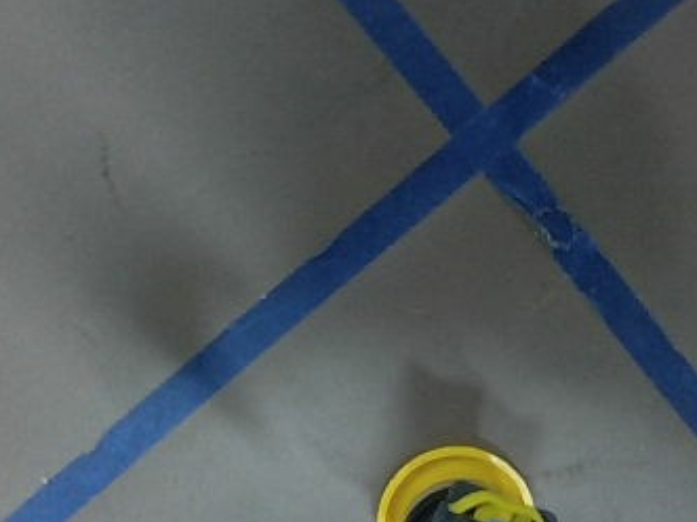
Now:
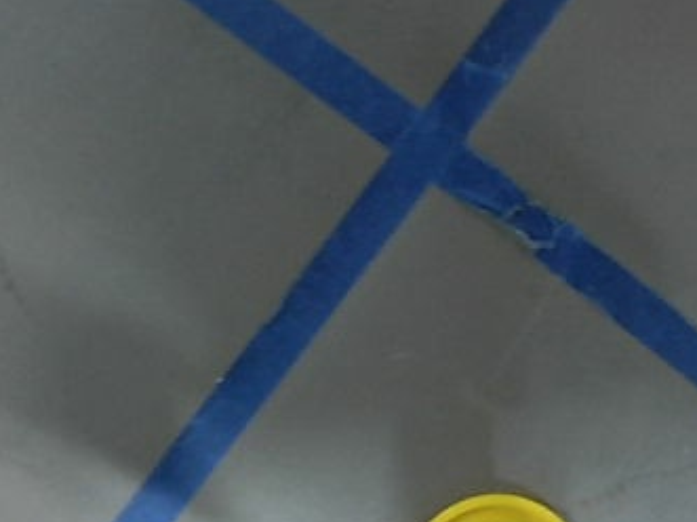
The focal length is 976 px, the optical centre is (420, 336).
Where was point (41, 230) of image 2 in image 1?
[144, 135]
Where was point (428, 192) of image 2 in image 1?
[476, 178]
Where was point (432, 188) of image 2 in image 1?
[480, 175]
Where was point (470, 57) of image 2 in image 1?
[537, 74]
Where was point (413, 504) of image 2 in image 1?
[402, 441]
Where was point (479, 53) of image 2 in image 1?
[544, 72]
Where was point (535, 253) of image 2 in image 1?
[553, 251]
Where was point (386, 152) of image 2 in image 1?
[448, 136]
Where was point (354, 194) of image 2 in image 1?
[414, 166]
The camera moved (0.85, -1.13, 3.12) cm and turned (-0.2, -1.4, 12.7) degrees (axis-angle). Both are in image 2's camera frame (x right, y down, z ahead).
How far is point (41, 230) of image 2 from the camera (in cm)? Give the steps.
Match in image 1: (144, 135)
Lens distortion: small
Without the rotation = (144, 135) rotated by (0.2, 1.4, -12.7) degrees = (132, 195)
Disparity in x = 132 − 41 = 91 px
Pixels from centre = 132 − 420 = -288 px
Depth = (focal length × move right − pixels from centre × move ahead) / disparity = (976 × 0.85 − (-288) × 3.12) / 91 = (829.6 − (-898.56)) / 91 = 1728.16 / 91 = 19.0 cm
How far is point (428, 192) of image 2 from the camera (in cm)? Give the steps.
Match in image 1: (476, 178)
Lens distortion: small
Without the rotation = (476, 178) rotated by (0.2, 1.4, -12.7) degrees = (463, 163)
Disparity in x = 463 − 428 = 35 px
Pixels from centre = 463 − 420 = 43 px
Depth = (focal length × move right − pixels from centre × move ahead) / disparity = (976 × 0.85 − 43 × 3.12) / 35 = (829.6 − 134.16) / 35 = 695.44 / 35 = 19.9 cm
